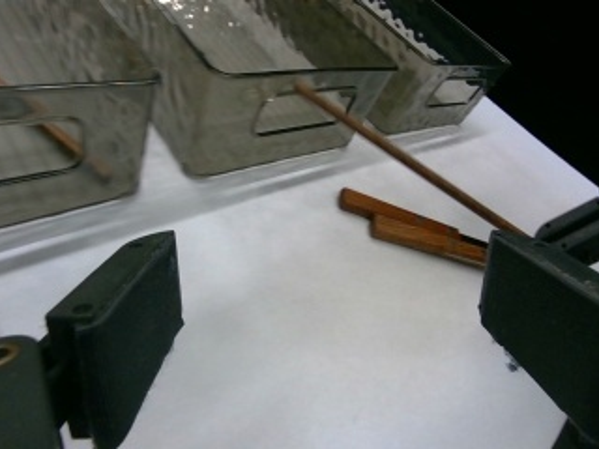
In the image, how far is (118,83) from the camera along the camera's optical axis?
16.5 centimetres

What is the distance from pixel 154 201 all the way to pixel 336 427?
153mm

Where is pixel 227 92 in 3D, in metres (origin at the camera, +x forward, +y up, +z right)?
(0.208, 0.068, -0.037)

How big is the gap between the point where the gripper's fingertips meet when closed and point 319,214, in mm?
163

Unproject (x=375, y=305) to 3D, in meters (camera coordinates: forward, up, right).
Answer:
(0.244, -0.049, 0.045)

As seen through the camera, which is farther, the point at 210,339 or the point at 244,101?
the point at 244,101

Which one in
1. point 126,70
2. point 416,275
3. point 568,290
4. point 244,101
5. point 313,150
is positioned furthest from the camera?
point 313,150

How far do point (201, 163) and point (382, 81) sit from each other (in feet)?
0.463

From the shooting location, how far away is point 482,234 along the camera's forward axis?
33.4 cm

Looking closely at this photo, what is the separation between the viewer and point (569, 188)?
45.6cm

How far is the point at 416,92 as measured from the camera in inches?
13.33

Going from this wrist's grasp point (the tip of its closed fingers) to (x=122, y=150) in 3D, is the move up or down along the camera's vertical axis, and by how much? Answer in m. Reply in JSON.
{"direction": "up", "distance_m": 0.043}

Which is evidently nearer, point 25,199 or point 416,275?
point 25,199

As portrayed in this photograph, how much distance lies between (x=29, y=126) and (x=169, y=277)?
195 millimetres

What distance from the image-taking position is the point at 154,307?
0.083 meters

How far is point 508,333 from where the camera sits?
0.293 feet

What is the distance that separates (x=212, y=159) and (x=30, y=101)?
0.109 meters

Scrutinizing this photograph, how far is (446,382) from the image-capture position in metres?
0.227

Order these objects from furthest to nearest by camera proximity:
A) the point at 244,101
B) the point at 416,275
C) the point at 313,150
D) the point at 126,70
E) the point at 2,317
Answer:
1. the point at 313,150
2. the point at 416,275
3. the point at 244,101
4. the point at 126,70
5. the point at 2,317

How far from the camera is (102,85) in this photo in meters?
0.161

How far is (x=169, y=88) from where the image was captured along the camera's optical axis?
0.236 metres

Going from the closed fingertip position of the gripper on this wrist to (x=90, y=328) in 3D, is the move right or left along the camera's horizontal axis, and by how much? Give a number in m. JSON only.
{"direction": "left", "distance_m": 0.041}

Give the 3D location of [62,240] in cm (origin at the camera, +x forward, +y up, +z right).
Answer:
(19.6, -0.8, -11.5)

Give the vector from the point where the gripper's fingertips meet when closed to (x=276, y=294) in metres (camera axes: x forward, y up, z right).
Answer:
(0.109, -0.031, -0.022)

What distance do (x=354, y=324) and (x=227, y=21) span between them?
325 millimetres

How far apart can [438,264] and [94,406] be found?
0.854 feet

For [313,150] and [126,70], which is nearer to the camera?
[126,70]
